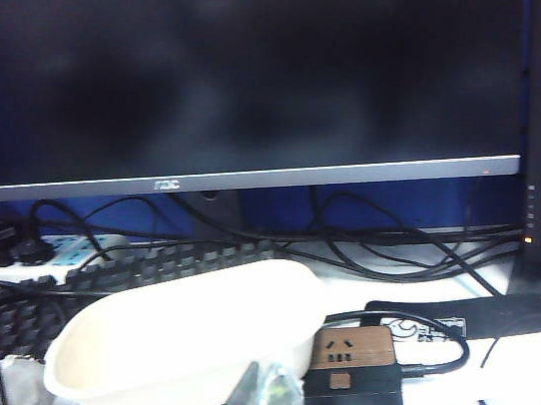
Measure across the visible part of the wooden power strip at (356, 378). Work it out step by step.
Real size ≈ 6.7 cm
Endpoints: (304, 381), (401, 376)
Apparent size = sqrt((401 - 304)^2 + (381 - 376)^2) = 97 px
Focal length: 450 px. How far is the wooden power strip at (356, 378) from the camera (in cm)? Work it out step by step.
Distance = focal length * real size / apparent size = 450 * 6.7 / 97 = 31.1 cm
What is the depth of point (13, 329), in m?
0.405
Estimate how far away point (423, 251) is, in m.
0.521
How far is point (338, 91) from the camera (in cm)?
37.6
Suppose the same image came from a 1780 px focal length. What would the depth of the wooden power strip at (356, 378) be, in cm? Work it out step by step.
Distance = focal length * real size / apparent size = 1780 * 6.7 / 97 = 122.9 cm
